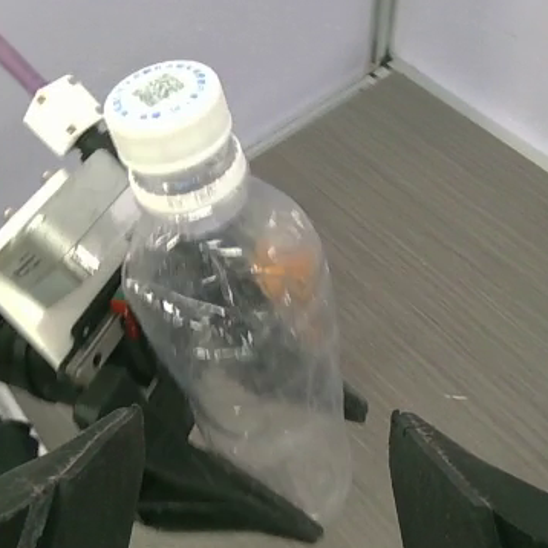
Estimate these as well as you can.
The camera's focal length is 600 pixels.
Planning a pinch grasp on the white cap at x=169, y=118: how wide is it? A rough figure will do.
Approx. 3 cm.
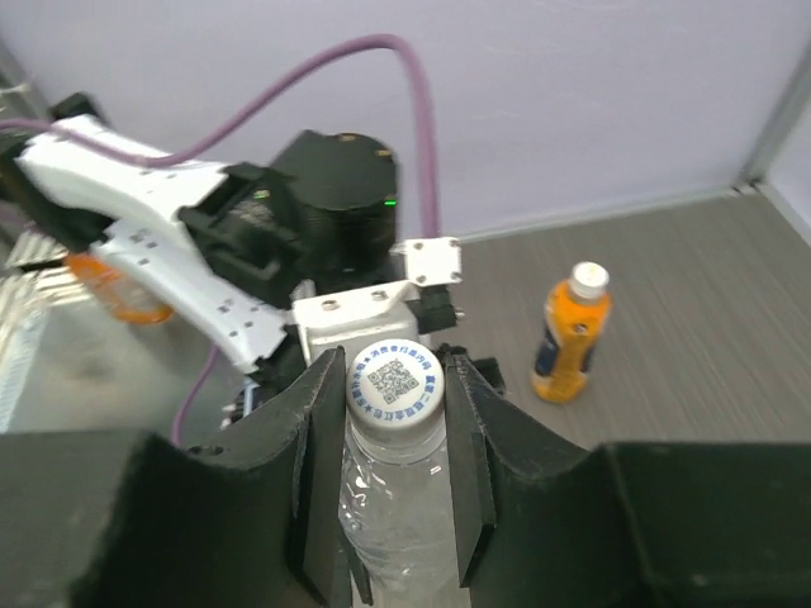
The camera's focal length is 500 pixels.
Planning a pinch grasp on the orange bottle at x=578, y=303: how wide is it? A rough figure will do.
Approx. 5 cm.
